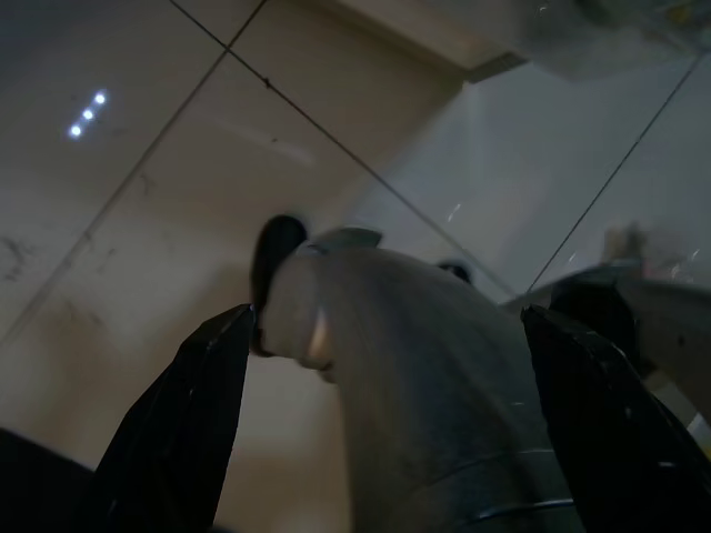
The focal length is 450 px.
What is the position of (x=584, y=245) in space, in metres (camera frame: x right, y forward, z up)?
(0.357, 0.693, 0.033)

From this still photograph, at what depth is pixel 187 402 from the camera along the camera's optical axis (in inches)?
3.00

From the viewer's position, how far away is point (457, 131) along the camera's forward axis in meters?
0.607

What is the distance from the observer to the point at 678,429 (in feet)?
0.234

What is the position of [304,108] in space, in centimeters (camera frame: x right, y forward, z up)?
(-6.4, 55.9, 20.0)

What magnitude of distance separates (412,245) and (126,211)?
0.371m

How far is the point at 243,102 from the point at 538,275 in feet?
1.606

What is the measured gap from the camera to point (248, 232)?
0.571 metres

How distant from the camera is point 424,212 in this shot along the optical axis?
619 millimetres

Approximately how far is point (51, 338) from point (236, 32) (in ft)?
1.421

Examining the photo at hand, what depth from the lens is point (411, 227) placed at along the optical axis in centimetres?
61.9

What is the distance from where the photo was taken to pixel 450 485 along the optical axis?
0.321 ft

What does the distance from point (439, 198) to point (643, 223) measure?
0.366 metres

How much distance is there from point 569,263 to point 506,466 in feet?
2.175

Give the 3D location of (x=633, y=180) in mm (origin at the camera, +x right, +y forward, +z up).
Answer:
(435, 692, 136)

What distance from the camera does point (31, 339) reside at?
53.5 centimetres

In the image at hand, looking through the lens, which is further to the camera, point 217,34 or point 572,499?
point 217,34

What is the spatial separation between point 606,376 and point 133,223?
0.567 meters

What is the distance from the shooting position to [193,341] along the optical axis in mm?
89

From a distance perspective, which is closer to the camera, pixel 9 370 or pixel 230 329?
pixel 230 329

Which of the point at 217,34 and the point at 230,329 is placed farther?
the point at 217,34
